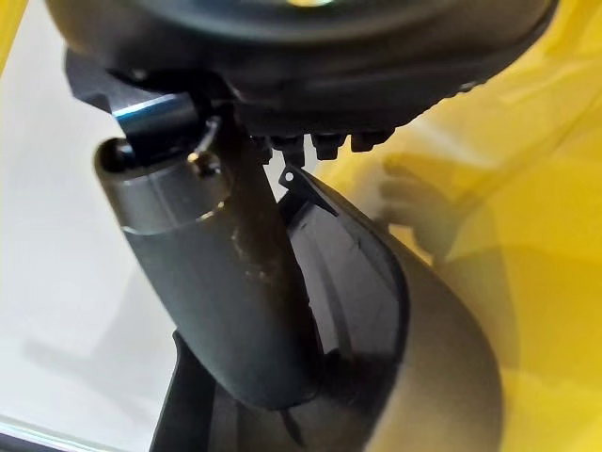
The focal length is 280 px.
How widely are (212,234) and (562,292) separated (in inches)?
4.03

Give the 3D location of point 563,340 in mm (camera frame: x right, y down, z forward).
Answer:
(75, 30, 79)

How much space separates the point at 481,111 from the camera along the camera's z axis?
0.480 feet

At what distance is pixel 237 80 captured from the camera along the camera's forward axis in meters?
0.053

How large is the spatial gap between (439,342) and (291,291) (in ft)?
0.128

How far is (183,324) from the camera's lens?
6.6cm

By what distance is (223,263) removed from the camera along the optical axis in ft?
0.190

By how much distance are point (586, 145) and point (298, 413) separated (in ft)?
0.439

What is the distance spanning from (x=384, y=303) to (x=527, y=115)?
11.2cm

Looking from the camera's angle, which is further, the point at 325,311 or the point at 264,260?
the point at 325,311

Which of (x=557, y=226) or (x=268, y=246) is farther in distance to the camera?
(x=557, y=226)

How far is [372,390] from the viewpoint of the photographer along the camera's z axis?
7.0 cm

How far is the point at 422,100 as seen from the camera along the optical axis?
0.198 feet

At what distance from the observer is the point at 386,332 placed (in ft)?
0.245

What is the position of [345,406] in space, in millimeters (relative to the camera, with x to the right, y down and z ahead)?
(12, 47, 78)

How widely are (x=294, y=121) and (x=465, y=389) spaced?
0.075 metres

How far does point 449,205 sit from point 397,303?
0.086 metres

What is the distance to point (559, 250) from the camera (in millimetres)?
90

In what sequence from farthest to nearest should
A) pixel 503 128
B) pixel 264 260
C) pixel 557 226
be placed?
1. pixel 503 128
2. pixel 557 226
3. pixel 264 260

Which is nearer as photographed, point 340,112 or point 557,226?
point 340,112

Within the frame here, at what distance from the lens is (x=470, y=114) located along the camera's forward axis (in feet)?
0.497

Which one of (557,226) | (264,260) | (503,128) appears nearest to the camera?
(264,260)

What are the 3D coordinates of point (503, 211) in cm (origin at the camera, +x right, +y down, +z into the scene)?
(8.2, -0.9, 11.4)
